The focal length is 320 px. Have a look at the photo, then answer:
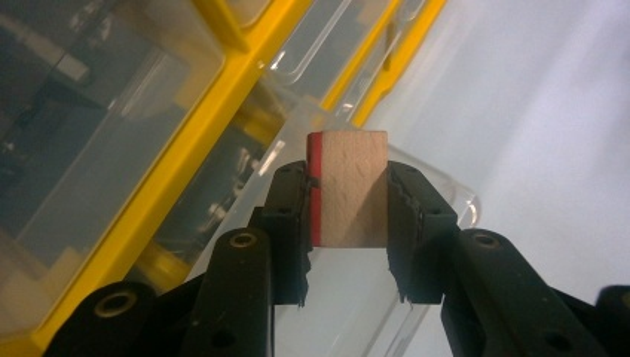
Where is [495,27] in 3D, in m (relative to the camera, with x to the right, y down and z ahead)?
(0.184, -0.155, 0.327)

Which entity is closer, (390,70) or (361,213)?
(361,213)

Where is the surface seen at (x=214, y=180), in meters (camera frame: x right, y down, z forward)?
(-0.068, 0.001, 0.219)

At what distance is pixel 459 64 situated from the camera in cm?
32.5

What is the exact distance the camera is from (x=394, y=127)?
322mm

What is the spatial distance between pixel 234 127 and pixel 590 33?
13.82 inches

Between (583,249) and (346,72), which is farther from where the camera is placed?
(583,249)

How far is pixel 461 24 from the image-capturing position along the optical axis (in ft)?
1.094

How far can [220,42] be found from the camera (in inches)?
4.45

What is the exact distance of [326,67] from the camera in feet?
0.646

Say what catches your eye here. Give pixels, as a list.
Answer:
- pulled-out clear drawer [360,293]

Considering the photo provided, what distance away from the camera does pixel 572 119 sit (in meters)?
0.297

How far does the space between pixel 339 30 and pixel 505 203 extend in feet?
0.717

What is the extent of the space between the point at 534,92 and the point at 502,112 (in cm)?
3.5

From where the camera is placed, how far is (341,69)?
20.9 centimetres

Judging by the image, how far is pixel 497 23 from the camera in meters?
0.328

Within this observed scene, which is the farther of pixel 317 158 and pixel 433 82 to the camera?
pixel 433 82

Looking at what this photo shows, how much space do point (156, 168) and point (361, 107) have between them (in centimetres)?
22.1
